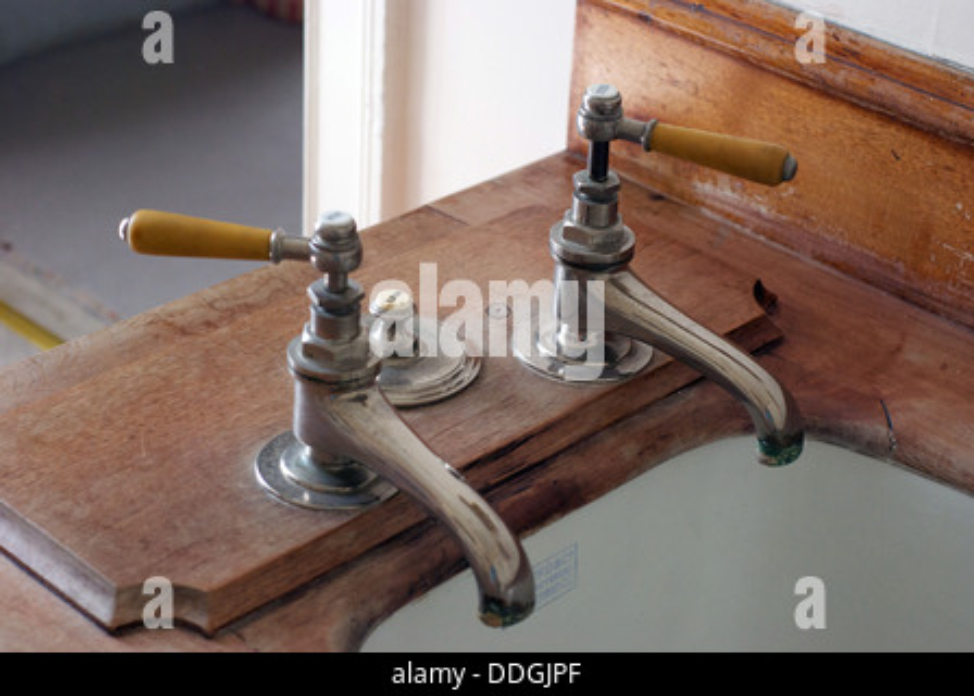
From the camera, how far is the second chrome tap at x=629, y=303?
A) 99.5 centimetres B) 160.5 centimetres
A
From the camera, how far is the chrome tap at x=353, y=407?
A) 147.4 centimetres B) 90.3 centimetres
B
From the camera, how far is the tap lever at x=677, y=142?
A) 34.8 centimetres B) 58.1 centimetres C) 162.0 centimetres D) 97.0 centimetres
D
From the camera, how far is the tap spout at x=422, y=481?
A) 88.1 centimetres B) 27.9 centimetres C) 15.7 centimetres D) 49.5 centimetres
A
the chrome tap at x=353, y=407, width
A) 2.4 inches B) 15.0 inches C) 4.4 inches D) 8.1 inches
A
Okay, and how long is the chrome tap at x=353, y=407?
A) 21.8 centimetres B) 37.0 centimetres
A
